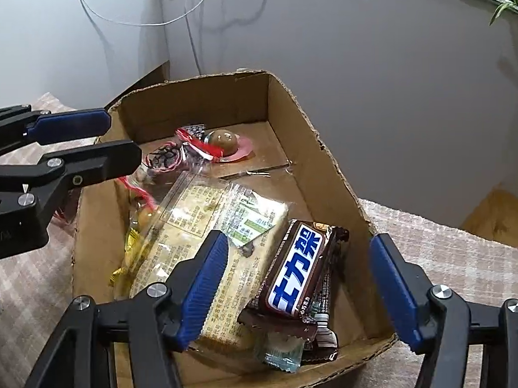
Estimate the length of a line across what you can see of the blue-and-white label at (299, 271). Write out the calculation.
Actual size ≈ 1.5 cm
Edge pixels: (282, 264), (309, 276)
Apparent size = √((309 - 282)² + (276 - 264)²) = 30 px
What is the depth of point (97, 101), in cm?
49.8
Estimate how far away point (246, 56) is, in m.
0.597
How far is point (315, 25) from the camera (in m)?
0.494
